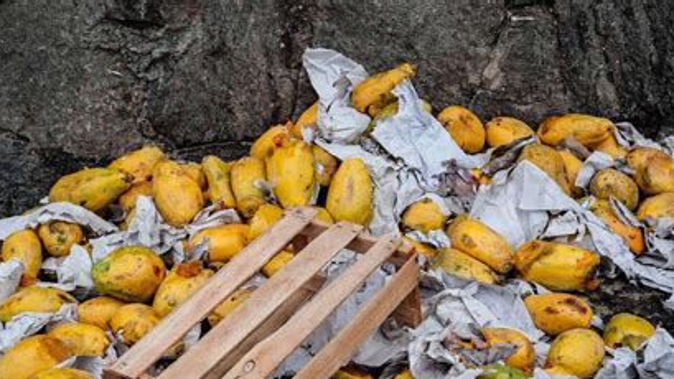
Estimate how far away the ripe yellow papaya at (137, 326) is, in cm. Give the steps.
Opposite edges: (116, 336), (150, 306)
Actual size ≈ 15.0 cm
Apparent size = sqrt((150 - 116)^2 + (336 - 306)^2) = 45 px
Focal length ≈ 980 px
Depth = focal length * actual size / apparent size = 980 * 15.0 / 45 = 326.7 cm
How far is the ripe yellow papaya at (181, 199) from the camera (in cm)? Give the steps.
Opposite edges: (176, 173), (176, 226)
Actual size ≈ 20.1 cm
Apparent size = 226 - 173 = 53 px
Depth = focal length * actual size / apparent size = 980 * 20.1 / 53 = 371.7 cm
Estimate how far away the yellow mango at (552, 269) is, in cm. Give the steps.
Opposite edges: (513, 260), (597, 270)
Actual size ≈ 28.8 cm
Apparent size = sqrt((597 - 513)^2 + (270 - 260)^2) = 85 px
Depth = focal length * actual size / apparent size = 980 * 28.8 / 85 = 332.0 cm
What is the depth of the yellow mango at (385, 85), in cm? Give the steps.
Opposite edges: (357, 110), (408, 62)
Actual size ≈ 27.9 cm
Apparent size = sqrt((408 - 357)^2 + (110 - 62)^2) = 70 px
Depth = focal length * actual size / apparent size = 980 * 27.9 / 70 = 390.6 cm
